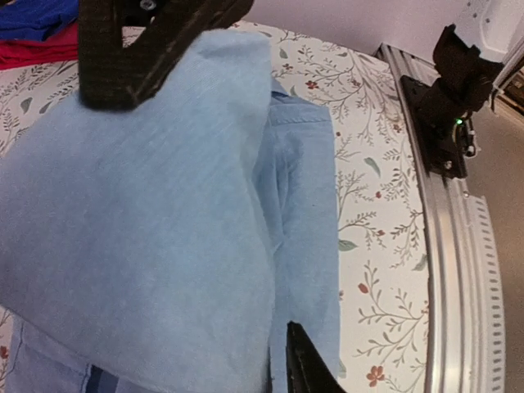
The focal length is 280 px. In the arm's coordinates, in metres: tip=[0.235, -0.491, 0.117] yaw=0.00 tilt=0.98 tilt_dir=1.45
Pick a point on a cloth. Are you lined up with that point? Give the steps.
Cloth: pixel (60, 48)
Where the gripper would land if it went straight down: (234, 336)
Error right in the image: about -0.275 m
Error up in the image: about 0.324 m
Image right, in the arm's axes = (cos(yaw), sin(yaw)) = (cos(0.00), sin(0.00)) = (1.000, 0.000)
Image up, in the arm's axes = (-sin(yaw), cos(yaw)) = (0.000, 1.000)
Move = error right * image right + error up * image up = -0.275 * (1.000, 0.000) + 0.324 * (0.000, 1.000) = (-0.275, 0.324) m
Goal = tip + move = (0.235, -0.491) + (-0.275, 0.324) = (-0.040, -0.167) m
Distance to move = sqrt((-0.275)^2 + 0.324^2) = 0.425 m
Lined up (within 0.02 m)? 0.425 >= 0.02, so no
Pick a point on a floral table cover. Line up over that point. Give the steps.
Floral table cover: pixel (381, 220)
Where the gripper would land if it went straight down: (234, 336)
Error right in the image: about 0.142 m
Error up in the image: about 0.105 m
Image right, in the arm's axes = (cos(yaw), sin(yaw)) = (cos(0.00), sin(0.00)) = (1.000, 0.000)
Image up, in the arm's axes = (-sin(yaw), cos(yaw)) = (0.000, 1.000)
Move = error right * image right + error up * image up = 0.142 * (1.000, 0.000) + 0.105 * (0.000, 1.000) = (0.142, 0.105) m
Goal = tip + move = (0.235, -0.491) + (0.142, 0.105) = (0.377, -0.386) m
Distance to move = sqrt(0.142^2 + 0.105^2) = 0.177 m
Lined up to begin with (within 0.02 m)? 0.177 >= 0.02, so no
